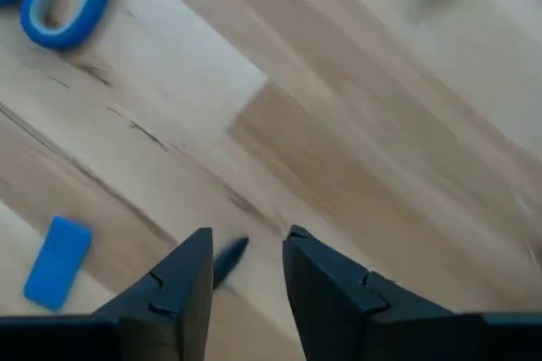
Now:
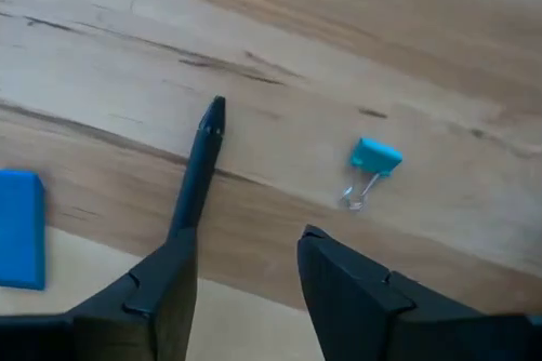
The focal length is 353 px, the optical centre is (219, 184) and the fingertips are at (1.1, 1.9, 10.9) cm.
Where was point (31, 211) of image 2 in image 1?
[76, 256]
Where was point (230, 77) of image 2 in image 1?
[258, 222]
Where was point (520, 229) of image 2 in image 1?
out of view
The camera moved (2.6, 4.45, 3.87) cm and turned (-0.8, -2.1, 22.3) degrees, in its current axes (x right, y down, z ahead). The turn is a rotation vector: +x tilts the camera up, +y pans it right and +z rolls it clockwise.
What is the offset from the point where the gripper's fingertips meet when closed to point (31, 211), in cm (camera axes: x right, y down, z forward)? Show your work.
In image 1: (76, 256)
Lens distortion: small
Without the rotation = (76, 256) rotated by (0.8, 2.1, -22.3) degrees = (127, 296)
Parallax in x = 127 - 31 = 96 px
Pixels from centre = 127 - 219 = -92 px
Depth = (focal length · move right - pixels from centre · move ahead) / parallax = (353 · 2.6 - (-92) · 3.87) / 96 = (917.8 - (-356.04)) / 96 = 1273.84 / 96 = 13.3 cm
Right of the camera = (x - centre x) · depth / focal length = (31 - 219) · 13.3 / 353 = -7.1 cm
Down from the camera = (y - centre y) · depth / focal length = (211 - 184) · 13.3 / 353 = 1.0 cm
Offset = (right, down, depth) - fingertips = (-7.1, 1.0, 13.3) - (1.1, 1.9, 10.9) = (-8.2, -0.9, 2.4) cm
Between the fingers? no
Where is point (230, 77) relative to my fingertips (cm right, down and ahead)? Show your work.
In image 1: (258, 222)
Lens distortion: small
Without the rotation = (258, 222) rotated by (0.8, 2.1, -22.3) degrees = (281, 197)
Parallax in y = 197 - 77 = 120 px
Pixels from centre = 197 - 184 = 13 px
Depth = (focal length · move down - pixels from centre · move ahead) / parallax = (353 · 4.45 - 13 · 3.87) / 120 = (1570.85 - 50.31) / 120 = 1520.54 / 120 = 12.7 cm
Right of the camera = (x - centre x) · depth / focal length = (230 - 219) · 12.7 / 353 = 0.4 cm
Down from the camera = (y - centre y) · depth / focal length = (77 - 184) · 12.7 / 353 = -3.8 cm
Offset = (right, down, depth) - fingertips = (0.4, -3.8, 12.7) - (1.1, 1.9, 10.9) = (-0.7, -5.7, 1.8) cm
Between the fingers? no
